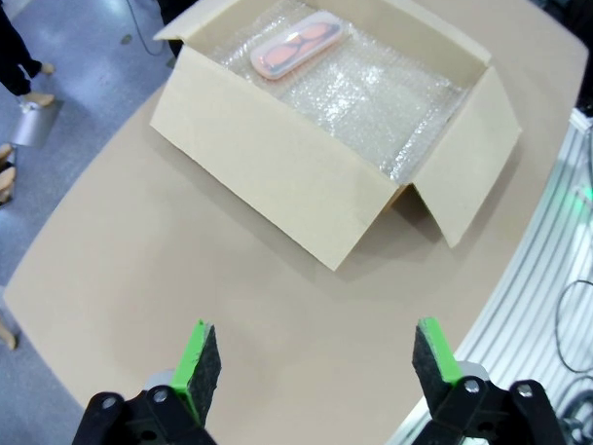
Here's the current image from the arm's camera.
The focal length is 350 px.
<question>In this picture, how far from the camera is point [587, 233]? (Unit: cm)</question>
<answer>60.8cm</answer>
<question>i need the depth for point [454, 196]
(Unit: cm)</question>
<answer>39.7cm</answer>
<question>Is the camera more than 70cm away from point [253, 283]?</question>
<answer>no</answer>
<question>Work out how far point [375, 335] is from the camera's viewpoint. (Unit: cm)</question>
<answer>42.8cm</answer>
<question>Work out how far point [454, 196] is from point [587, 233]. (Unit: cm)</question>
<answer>51.9cm</answer>
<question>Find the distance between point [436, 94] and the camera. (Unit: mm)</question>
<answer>503mm</answer>
